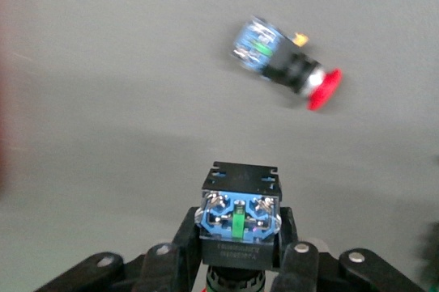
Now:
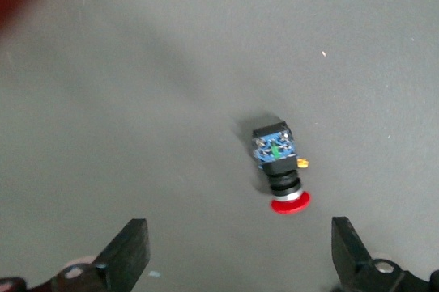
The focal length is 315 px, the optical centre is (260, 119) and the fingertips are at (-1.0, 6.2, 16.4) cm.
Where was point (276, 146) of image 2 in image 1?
[259, 43]
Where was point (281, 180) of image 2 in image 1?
[290, 72]
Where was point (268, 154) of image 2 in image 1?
[260, 58]
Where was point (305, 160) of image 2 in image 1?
[300, 35]
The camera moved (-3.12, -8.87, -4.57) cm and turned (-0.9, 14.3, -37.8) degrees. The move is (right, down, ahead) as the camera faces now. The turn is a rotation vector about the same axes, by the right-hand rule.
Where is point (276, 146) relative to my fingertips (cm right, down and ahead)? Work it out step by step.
Match in image 1: (259, 43)
Lens distortion: small
Without the rotation = (259, 43) rotated by (0.9, -14.3, 37.8) degrees = (234, 27)
Parallax in y = 27 - 146 = -119 px
Pixels from centre = 27 - 119 = -92 px
Depth = (focal length · move down - pixels from centre · move ahead) / parallax = (315 · (-8.87) - (-92) · (-4.57)) / (-119) = (-2794.05 - 420.44) / (-119) = -3214.49 / (-119) = 27.0 cm
Right of the camera = (x - centre x) · depth / focal length = (276 - 260) · 27.0 / 315 = 1.4 cm
Down from the camera = (y - centre y) · depth / focal length = (146 - 119) · 27.0 / 315 = 2.3 cm
Offset = (right, down, depth) - fingertips = (1.4, 2.3, 27.0) - (-1.0, 6.2, 16.4) = (2.4, -3.9, 10.6) cm
Between the fingers? no
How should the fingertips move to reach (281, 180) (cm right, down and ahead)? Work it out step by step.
Match in image 1: (290, 72)
Lens distortion: small
Without the rotation = (290, 72) rotated by (0.9, -14.3, 37.8) degrees = (241, 71)
Parallax in y = 71 - 180 = -109 px
Pixels from centre = 71 - 119 = -48 px
Depth = (focal length · move down - pixels from centre · move ahead) / parallax = (315 · (-8.87) - (-48) · (-4.57)) / (-109) = (-2794.05 - 219.36) / (-109) = -3013.41 / (-109) = 27.6 cm
Right of the camera = (x - centre x) · depth / focal length = (281 - 260) · 27.6 / 315 = 1.8 cm
Down from the camera = (y - centre y) · depth / focal length = (180 - 119) · 27.6 / 315 = 5.3 cm
Offset = (right, down, depth) - fingertips = (1.8, 5.3, 27.6) - (-1.0, 6.2, 16.4) = (2.8, -0.9, 11.2) cm
Between the fingers? no
